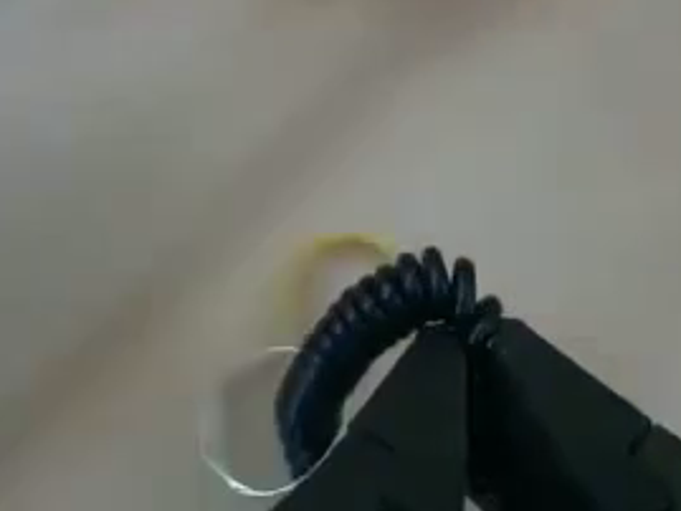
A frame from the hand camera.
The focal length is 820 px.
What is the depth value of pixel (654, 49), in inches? 6.4
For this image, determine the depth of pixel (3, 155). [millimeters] 139
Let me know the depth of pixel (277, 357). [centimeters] 14.3
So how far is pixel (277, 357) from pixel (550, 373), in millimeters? 65
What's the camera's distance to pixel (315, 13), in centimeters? 15.1
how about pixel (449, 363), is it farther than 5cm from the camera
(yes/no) Yes
